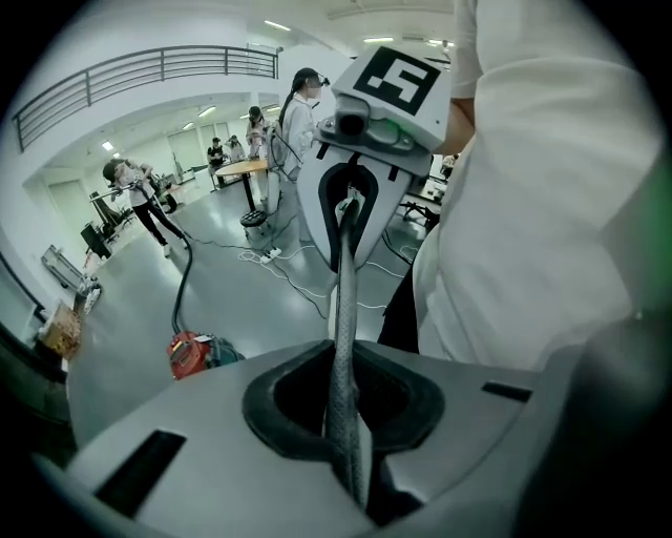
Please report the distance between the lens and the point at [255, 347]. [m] approximately 1.023 meters
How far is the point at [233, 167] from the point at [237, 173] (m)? approximately 0.419 meters
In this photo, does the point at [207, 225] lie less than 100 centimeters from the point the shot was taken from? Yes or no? no
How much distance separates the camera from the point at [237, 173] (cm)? approximately 161.6 centimeters
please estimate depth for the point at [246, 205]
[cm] approximately 264.6 centimeters
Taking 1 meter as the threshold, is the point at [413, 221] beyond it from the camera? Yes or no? yes
